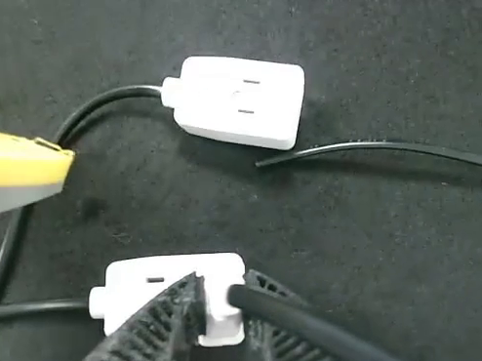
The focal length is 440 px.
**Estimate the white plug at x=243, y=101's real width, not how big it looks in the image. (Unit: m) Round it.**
Around 0.03 metres, I'd say.

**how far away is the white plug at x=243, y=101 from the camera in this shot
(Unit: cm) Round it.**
About 17 centimetres.

